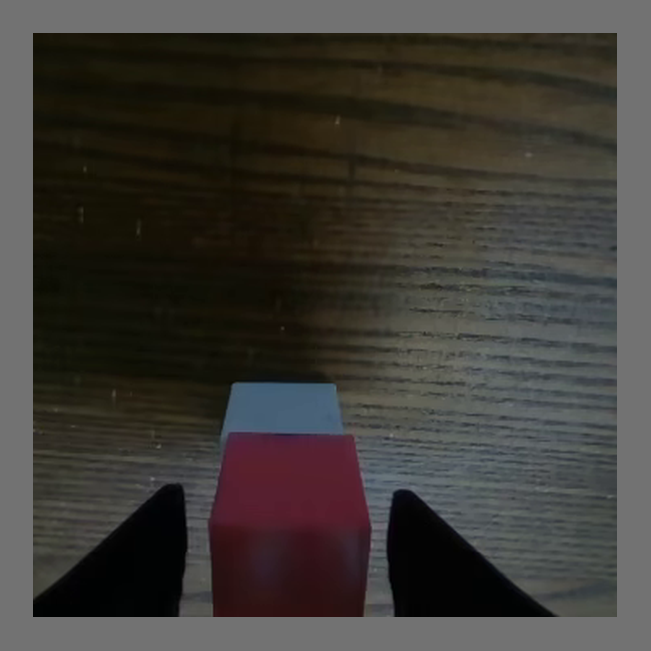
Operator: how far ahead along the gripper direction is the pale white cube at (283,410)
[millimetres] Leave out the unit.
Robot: 27
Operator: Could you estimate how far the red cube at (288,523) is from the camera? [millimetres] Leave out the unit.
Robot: 83
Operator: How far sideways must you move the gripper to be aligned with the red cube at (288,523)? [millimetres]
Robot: right by 2
